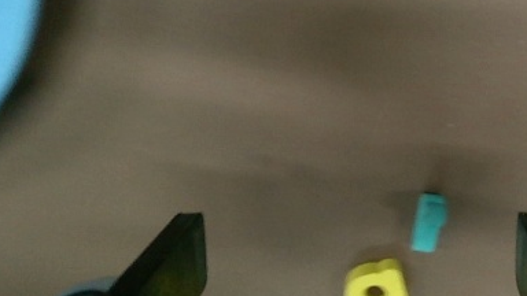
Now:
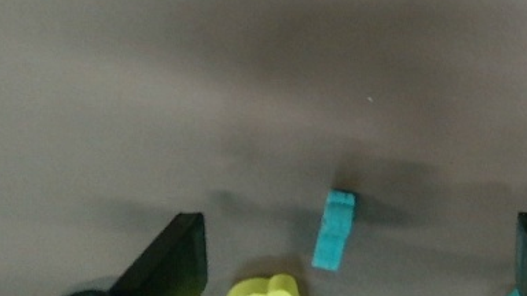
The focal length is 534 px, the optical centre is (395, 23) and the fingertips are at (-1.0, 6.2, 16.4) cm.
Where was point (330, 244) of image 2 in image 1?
[426, 232]
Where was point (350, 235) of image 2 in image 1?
[443, 224]
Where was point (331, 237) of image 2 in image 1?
[427, 227]
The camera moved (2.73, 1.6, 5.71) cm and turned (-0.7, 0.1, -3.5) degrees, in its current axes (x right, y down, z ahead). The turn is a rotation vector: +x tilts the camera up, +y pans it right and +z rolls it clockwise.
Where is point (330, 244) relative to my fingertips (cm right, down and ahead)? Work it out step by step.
Same point in image 1: (426, 232)
Lens distortion: small
With the camera's turn undone = (426, 232) rotated by (0.7, -0.1, 3.5) degrees = (412, 226)
Parallax in x = 412 − 330 = 82 px
Pixels from centre = 412 − 395 = 17 px
Depth = (focal length × move right − pixels from centre × move ahead) ÷ parallax = (534 × 2.73 − 17 × 5.71) ÷ 82 = (1457.82 − 97.07) ÷ 82 = 1360.75 ÷ 82 = 16.6 cm
Right of the camera = (x − centre x) × depth ÷ focal length = (330 − 395) × 16.6 ÷ 534 = -2.0 cm
Down from the camera = (y − centre y) × depth ÷ focal length = (244 − 23) × 16.6 ÷ 534 = 6.9 cm
Offset = (right, down, depth) − fingertips = (-2.0, 6.9, 16.6) − (-1.0, 6.2, 16.4) = (-1.0, 0.7, 0.2) cm
Between the fingers? yes
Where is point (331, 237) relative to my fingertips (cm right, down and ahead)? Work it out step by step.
Same point in image 1: (427, 227)
Lens distortion: small
With the camera's turn undone = (427, 227) rotated by (0.7, -0.1, 3.5) degrees = (414, 221)
Parallax in x = 414 − 331 = 83 px
Pixels from centre = 414 − 395 = 19 px
Depth = (focal length × move right − pixels from centre × move ahead) ÷ parallax = (534 × 2.73 − 19 × 5.71) ÷ 83 = (1457.82 − 108.49) ÷ 83 = 1349.33 ÷ 83 = 16.3 cm
Right of the camera = (x − centre x) × depth ÷ focal length = (331 − 395) × 16.3 ÷ 534 = -2.0 cm
Down from the camera = (y − centre y) × depth ÷ focal length = (237 − 23) × 16.3 ÷ 534 = 6.5 cm
Offset = (right, down, depth) − fingertips = (-2.0, 6.5, 16.3) − (-1.0, 6.2, 16.4) = (-1.0, 0.3, -0.1) cm
Between the fingers? yes
